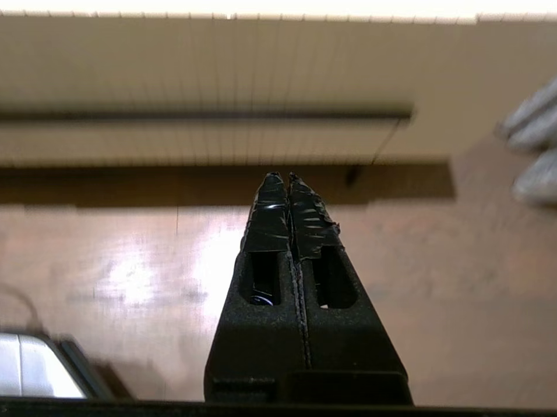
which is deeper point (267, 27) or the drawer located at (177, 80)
The drawer located at (177, 80) is deeper.
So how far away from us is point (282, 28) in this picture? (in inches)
It's 14.2 inches away.
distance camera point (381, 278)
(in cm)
Depth: 70.1 centimeters.
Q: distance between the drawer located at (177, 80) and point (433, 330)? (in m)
0.584 meters or so.
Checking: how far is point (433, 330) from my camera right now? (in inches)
The camera is 26.6 inches from point (433, 330).
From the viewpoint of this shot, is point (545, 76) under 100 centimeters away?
Yes
